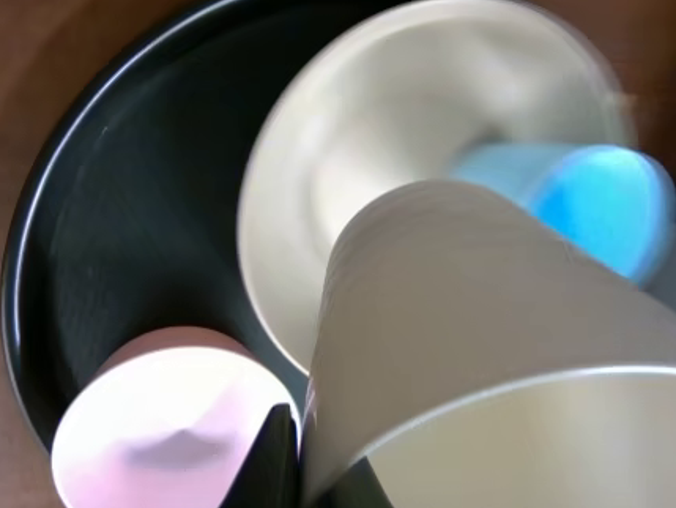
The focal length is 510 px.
[request] Estimate the true distance between the spot at pixel column 571, row 327 and the spot at pixel column 243, row 44. (in cm) Roughly is fine.
[reply] 22 cm
[request] 10 cm — is the spot at pixel column 243, row 44 closer than that to the camera? True or false?
[reply] false
[request] What's the camera depth reading for the spot at pixel column 251, row 182? (in cm) Roughly is fine.
[reply] 22 cm
[request] Estimate the camera's range to the spot at pixel column 437, row 186. (in cm) Roughly is fine.
[reply] 14 cm
